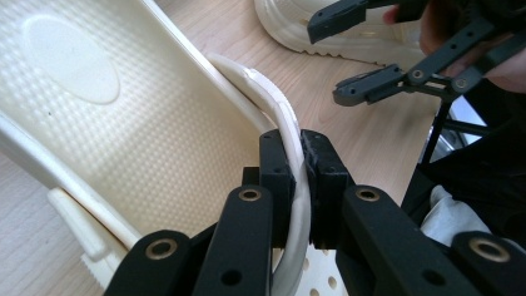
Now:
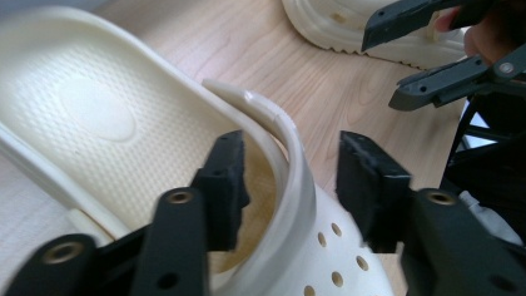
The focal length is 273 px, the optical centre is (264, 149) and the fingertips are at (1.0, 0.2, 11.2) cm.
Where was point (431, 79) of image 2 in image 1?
[360, 83]
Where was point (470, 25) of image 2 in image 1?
[411, 22]
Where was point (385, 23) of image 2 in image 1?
[323, 22]
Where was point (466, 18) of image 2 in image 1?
[406, 14]
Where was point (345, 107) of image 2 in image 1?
[316, 106]
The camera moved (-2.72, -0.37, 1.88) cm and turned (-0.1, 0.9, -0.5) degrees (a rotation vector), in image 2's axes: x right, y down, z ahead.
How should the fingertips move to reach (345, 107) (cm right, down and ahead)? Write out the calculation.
Match in image 1: (316, 106)
Lens distortion: small
Without the rotation = (316, 106) rotated by (0.1, -0.9, 0.5) degrees = (312, 106)
Shift in x = 312 - 345 = -33 px
Pixels from centre = 312 - 264 = 48 px
Depth = (focal length * move right - pixels from centre * move ahead) / shift = (273 * (-2.72) - 48 * 1.88) / (-33) = (-742.56 - 90.24) / (-33) = -832.8 / (-33) = 25.2 cm
Right of the camera = (x - centre x) * depth / focal length = (345 - 264) * 25.2 / 273 = 7.5 cm
Down from the camera = (y - centre y) * depth / focal length = (107 - 149) * 25.2 / 273 = -3.9 cm
Offset = (right, down, depth) - fingertips = (7.5, -3.9, 25.2) - (1.0, 0.2, 11.2) = (6.5, -4.1, 14.0) cm
Is that point where the fingertips would close? no
